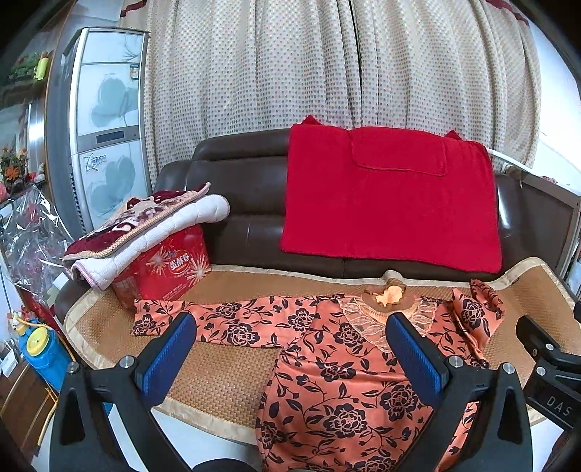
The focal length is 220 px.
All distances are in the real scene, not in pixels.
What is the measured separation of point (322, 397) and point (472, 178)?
89.7 cm

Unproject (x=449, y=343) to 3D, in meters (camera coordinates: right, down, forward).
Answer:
(0.360, 0.212, 0.380)

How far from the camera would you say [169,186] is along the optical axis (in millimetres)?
1000

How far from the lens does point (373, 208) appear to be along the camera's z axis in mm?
725

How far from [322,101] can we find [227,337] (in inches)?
39.64

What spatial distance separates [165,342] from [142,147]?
1.402m

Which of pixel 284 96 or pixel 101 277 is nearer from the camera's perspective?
pixel 101 277

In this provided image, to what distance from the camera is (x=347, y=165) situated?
2.445 ft

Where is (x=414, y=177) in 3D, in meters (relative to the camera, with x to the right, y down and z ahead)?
(0.445, -0.259, 0.684)

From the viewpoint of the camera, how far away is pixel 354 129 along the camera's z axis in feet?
2.505

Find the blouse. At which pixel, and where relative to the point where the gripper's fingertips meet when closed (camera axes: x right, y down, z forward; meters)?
(327,363), offset (0.076, 0.193, 0.273)

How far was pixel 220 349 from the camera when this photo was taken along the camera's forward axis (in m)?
0.446

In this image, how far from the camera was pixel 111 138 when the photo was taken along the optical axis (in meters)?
0.792

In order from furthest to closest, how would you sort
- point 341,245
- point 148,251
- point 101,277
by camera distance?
point 341,245, point 148,251, point 101,277

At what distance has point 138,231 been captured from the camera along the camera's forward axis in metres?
0.436

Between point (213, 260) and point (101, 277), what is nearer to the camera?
point (101, 277)

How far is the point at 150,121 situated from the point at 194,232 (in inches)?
36.68

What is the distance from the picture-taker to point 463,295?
16.72 inches
